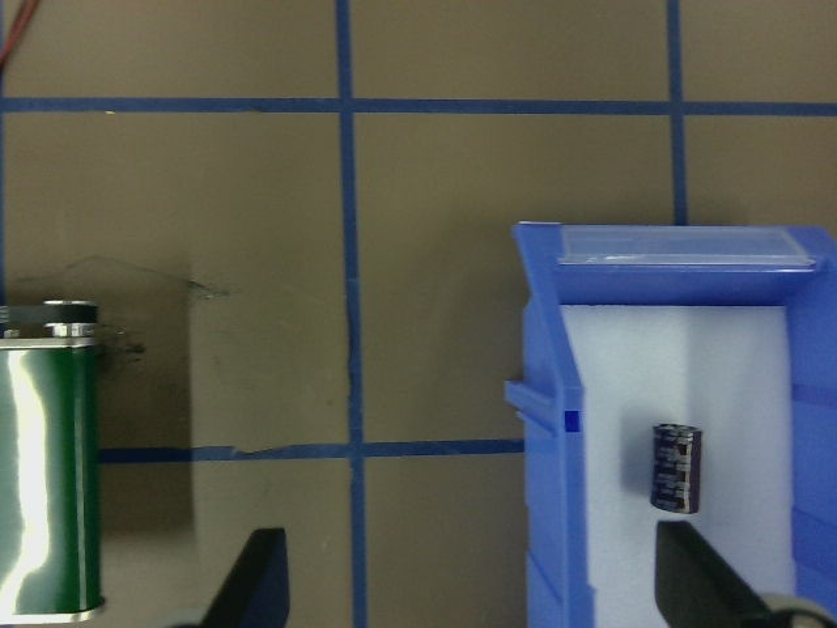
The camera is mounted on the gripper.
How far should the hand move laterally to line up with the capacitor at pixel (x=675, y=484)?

From here, 154 mm right.

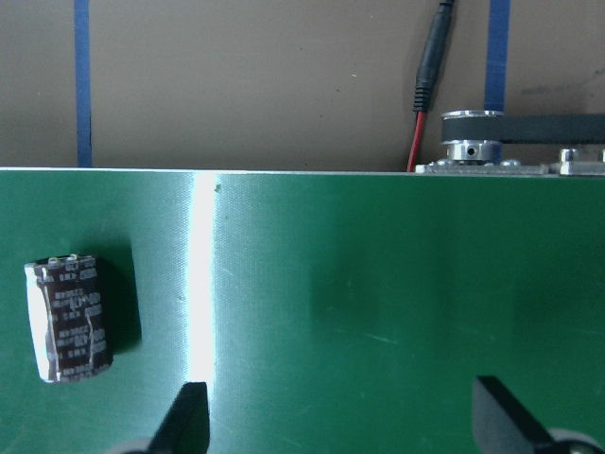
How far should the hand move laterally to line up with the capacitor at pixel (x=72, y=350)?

From here, 116 mm left.

